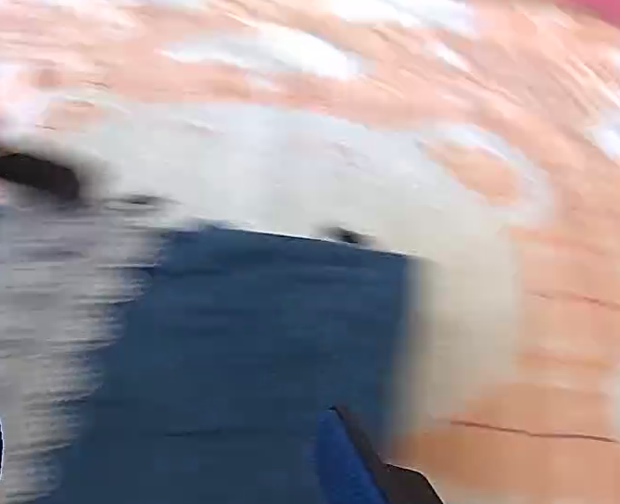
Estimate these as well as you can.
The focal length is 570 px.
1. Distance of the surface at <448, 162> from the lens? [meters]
0.340 metres.
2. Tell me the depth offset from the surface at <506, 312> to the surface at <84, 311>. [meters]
-0.043 metres.
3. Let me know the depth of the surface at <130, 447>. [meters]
0.175 metres.
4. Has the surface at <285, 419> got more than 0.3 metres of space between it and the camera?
No.
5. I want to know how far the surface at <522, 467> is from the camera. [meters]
0.190 metres.
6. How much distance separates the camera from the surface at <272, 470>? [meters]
0.175 metres.
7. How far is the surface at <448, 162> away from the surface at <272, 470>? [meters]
0.227 metres.
